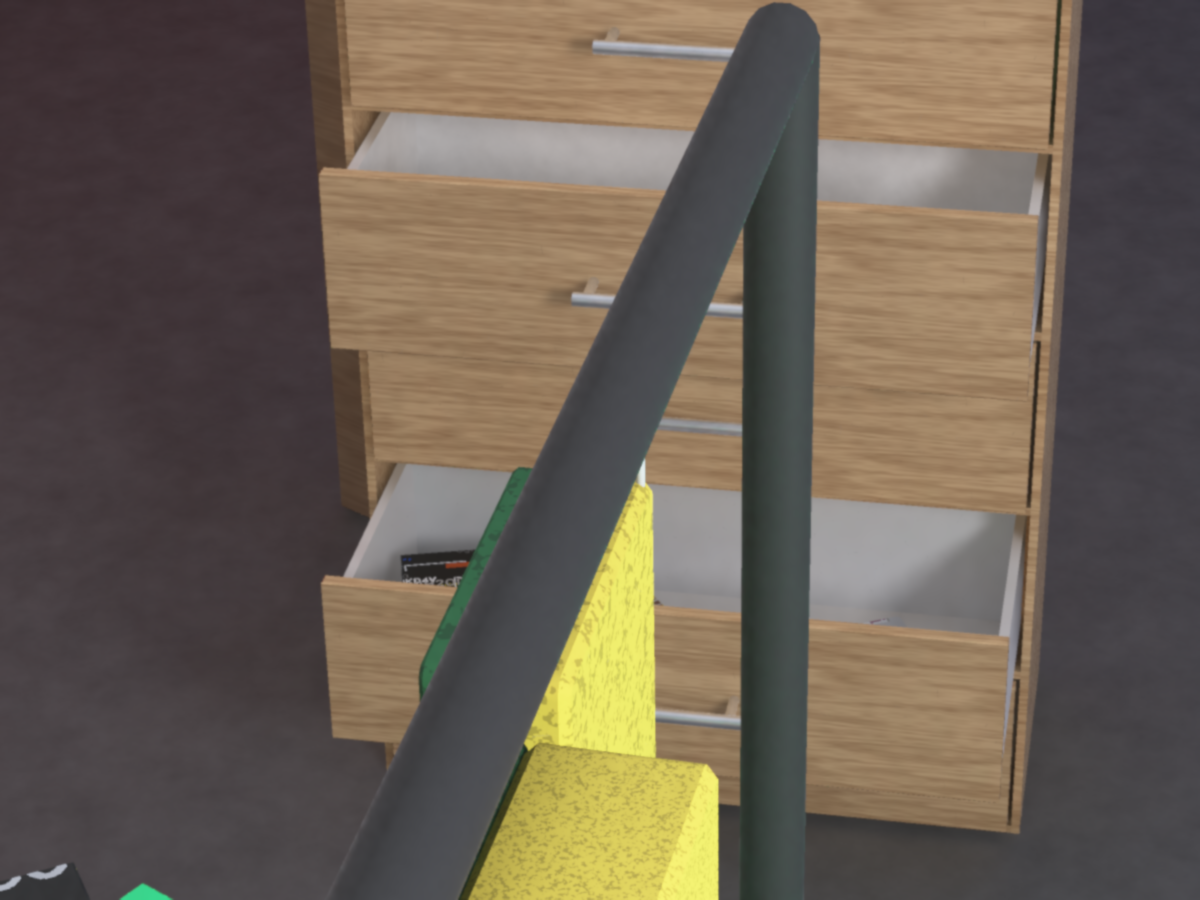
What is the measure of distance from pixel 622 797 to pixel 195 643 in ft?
8.057

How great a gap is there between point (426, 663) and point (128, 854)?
214.2 centimetres

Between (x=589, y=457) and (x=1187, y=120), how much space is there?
3.434 metres

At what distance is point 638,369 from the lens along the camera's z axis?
1.870 feet

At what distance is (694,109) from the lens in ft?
7.680

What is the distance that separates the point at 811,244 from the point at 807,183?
0.017m

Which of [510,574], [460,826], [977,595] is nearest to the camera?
[460,826]

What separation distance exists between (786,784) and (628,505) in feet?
0.788

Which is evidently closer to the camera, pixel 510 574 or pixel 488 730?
pixel 488 730

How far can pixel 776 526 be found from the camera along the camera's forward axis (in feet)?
2.552

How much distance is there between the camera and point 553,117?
236.6 cm

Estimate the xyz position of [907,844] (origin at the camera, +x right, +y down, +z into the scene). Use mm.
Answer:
(261, 335, 2632)

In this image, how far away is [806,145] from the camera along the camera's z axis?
72.6 cm

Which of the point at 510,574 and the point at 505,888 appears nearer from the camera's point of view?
the point at 505,888

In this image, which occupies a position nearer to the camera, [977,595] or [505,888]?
[505,888]

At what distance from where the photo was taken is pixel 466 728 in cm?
47.3

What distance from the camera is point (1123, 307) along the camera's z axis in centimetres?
345.1

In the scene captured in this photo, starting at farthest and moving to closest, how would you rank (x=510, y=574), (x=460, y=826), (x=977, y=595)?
1. (x=977, y=595)
2. (x=510, y=574)
3. (x=460, y=826)

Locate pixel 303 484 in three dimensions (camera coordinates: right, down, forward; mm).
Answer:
(-302, 35, 3157)

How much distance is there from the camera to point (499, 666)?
0.488 meters

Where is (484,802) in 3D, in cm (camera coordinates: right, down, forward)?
(-1.7, 5.3, 46.6)

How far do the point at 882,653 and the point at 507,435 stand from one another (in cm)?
37.4

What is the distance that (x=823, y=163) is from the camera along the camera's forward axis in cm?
251.2
